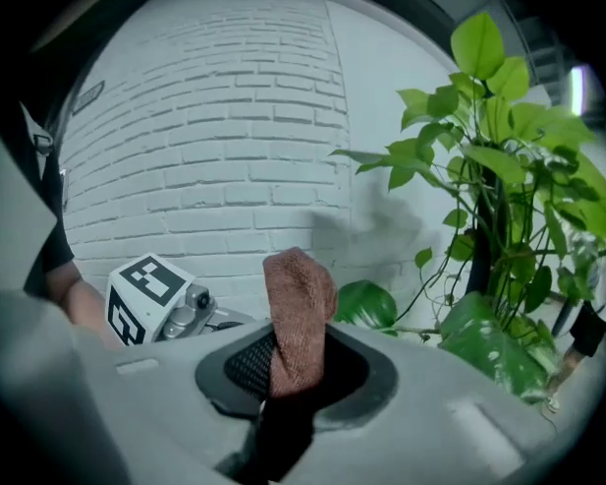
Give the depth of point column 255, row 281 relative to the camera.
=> 41.5 cm
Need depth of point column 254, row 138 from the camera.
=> 35.0 cm
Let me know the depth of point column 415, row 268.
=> 55.2 cm
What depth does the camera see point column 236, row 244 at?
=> 38.6 cm
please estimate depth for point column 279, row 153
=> 37.3 cm
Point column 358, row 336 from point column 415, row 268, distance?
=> 66.9 cm
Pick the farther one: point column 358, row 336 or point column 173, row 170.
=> point column 173, row 170
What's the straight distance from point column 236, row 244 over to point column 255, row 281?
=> 12.3 cm
